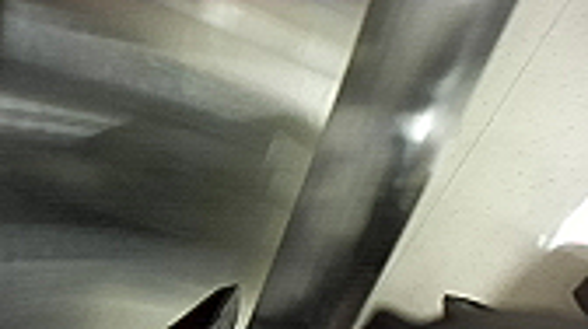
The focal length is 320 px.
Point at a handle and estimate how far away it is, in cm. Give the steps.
Position in the image: (369, 176)
Endpoints: (327, 131), (424, 179)
Apparent span = √((424 - 327)² + (179 - 131)²) = 108 px
Actual span ≈ 4.4 cm
Depth = focal length · actual span / apparent span = 320 · 4.4 / 108 = 13.0 cm
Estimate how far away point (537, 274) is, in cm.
67.8
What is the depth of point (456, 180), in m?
0.781
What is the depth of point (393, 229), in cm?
13.4
